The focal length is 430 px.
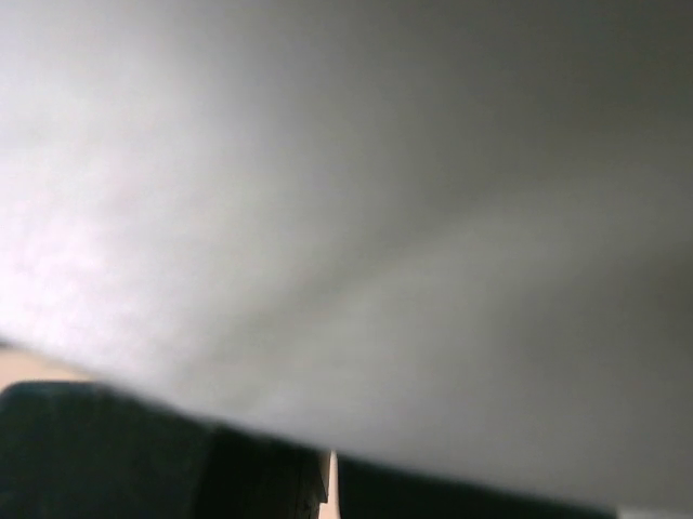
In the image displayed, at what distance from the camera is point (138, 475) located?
3.0 centimetres

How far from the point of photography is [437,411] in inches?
1.04

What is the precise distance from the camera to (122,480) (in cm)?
2.9

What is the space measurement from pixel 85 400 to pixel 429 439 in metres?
0.03

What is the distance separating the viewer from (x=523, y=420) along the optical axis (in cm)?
2.6

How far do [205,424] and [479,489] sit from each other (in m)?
0.02

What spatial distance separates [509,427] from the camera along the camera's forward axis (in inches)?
1.04

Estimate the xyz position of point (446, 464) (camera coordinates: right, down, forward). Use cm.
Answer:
(0.6, 1.4, 2.9)

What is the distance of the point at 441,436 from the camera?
27 millimetres

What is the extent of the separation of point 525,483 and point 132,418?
0.03 metres

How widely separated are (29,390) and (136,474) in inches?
0.49

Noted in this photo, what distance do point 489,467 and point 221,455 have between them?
0.02 metres

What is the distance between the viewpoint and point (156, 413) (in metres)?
0.03

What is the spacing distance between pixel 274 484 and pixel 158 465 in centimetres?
1.6

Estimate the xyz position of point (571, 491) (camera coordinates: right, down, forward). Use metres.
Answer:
(0.015, 0.016, 0.028)

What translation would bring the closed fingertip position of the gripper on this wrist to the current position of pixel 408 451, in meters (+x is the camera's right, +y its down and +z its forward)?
(0.009, -0.005, -0.120)

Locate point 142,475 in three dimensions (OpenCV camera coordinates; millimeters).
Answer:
(-15, 15, 30)

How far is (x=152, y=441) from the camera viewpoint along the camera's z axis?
0.102 feet

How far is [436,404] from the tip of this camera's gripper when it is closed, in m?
0.12

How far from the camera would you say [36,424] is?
32 mm
